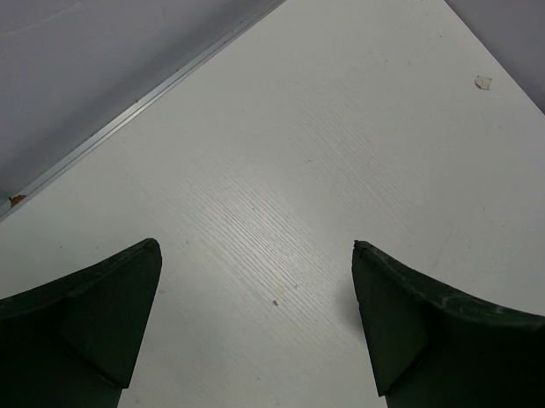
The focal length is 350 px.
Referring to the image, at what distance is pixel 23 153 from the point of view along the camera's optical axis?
0.33 m

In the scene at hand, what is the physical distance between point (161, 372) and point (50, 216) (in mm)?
189

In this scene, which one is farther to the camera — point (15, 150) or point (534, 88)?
point (534, 88)

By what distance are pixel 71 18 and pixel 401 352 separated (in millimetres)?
306

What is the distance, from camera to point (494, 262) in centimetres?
46.2

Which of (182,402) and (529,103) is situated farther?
(529,103)

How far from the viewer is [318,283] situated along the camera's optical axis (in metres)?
0.39

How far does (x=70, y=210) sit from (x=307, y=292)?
263 mm

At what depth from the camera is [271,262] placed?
0.38 m

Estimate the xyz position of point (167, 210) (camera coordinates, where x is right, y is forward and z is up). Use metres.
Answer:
(-0.111, 0.364, -0.007)

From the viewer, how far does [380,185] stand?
1.431 ft

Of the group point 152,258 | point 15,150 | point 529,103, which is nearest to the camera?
point 152,258

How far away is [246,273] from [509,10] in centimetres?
51.3

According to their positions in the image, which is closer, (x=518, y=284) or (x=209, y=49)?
(x=209, y=49)

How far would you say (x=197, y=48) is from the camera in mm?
413

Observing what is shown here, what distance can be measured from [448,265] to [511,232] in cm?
11.9

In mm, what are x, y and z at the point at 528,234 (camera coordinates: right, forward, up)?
(360, 485, -43)

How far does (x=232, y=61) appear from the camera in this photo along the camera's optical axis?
16.24 inches

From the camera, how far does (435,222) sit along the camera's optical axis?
1.470ft

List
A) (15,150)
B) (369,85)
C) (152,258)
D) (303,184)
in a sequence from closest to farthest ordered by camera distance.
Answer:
(152,258) → (15,150) → (303,184) → (369,85)

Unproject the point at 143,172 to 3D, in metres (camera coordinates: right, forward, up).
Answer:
(-0.137, 0.364, 0.033)

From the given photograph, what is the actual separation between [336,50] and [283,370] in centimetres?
39.6

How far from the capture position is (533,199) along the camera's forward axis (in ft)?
1.63
